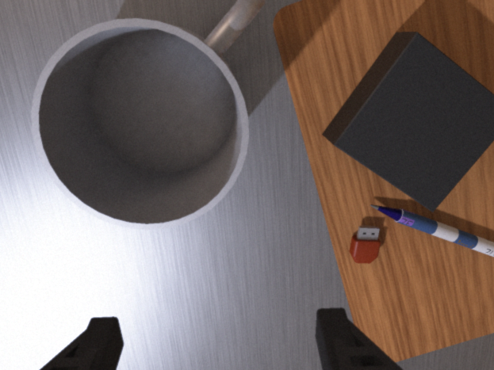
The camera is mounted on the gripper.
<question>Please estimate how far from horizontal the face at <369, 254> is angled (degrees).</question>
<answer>3 deg</answer>
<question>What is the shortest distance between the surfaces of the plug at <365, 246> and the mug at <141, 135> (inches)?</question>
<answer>4.2 inches</answer>
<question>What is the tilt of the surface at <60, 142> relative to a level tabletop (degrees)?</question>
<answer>90 deg</answer>
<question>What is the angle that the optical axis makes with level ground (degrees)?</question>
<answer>70 deg</answer>
